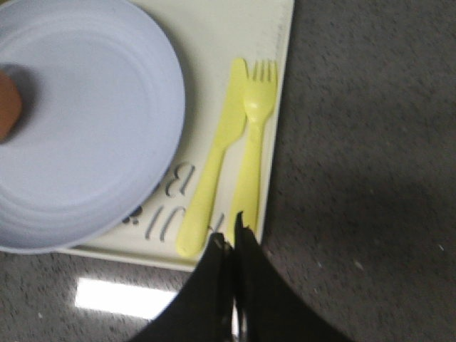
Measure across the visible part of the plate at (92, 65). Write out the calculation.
Actual size ≈ 15.0 cm
Edge pixels: (16, 126), (182, 126)
Size in pixels = 182 - 16 = 166 px
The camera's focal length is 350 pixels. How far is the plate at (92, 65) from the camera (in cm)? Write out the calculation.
Distance from the camera = focal length * actual size / size in pixels = 350 * 15.0 / 166 = 31.6 cm
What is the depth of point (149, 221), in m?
0.285
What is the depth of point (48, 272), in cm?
28.8
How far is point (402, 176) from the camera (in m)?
0.273
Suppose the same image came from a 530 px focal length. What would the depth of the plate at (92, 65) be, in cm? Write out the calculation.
Distance from the camera = focal length * actual size / size in pixels = 530 * 15.0 / 166 = 47.9 cm
